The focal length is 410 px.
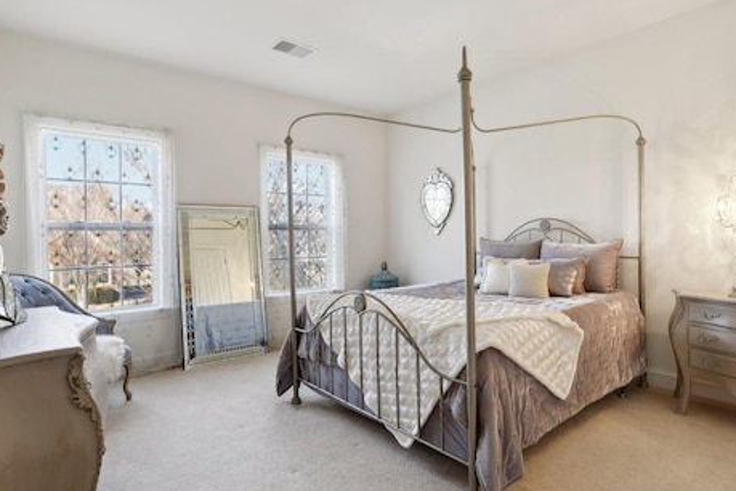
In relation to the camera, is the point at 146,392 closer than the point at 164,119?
Yes

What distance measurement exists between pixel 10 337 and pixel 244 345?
2925 millimetres

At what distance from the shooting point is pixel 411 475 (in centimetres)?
203

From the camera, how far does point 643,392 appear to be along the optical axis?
316 cm

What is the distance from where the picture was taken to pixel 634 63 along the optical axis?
3.30 meters

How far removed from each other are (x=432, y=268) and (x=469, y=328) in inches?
123

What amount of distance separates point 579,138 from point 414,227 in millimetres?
2024

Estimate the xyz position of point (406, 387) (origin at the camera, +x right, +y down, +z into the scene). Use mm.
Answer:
(188, 724, 2150)

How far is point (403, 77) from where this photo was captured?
412 cm

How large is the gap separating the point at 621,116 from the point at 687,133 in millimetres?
455

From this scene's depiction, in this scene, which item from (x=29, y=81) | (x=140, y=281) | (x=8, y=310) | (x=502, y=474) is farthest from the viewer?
(x=140, y=281)

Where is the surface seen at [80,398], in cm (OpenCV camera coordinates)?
(-78, 41, 109)

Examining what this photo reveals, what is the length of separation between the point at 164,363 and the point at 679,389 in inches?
159

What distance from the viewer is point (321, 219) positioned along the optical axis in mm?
4855

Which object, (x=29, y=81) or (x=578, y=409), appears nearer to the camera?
(x=578, y=409)

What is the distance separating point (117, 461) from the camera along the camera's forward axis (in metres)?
2.11

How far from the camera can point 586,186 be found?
142 inches

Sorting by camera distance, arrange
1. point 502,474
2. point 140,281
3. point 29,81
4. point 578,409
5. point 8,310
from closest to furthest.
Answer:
point 8,310, point 502,474, point 578,409, point 29,81, point 140,281

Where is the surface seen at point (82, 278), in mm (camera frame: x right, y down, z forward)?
(-2398, 272, 3356)

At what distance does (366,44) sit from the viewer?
11.0ft

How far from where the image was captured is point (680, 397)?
2836 millimetres

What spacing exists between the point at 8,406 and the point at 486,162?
13.4 ft

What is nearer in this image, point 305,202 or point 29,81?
point 29,81
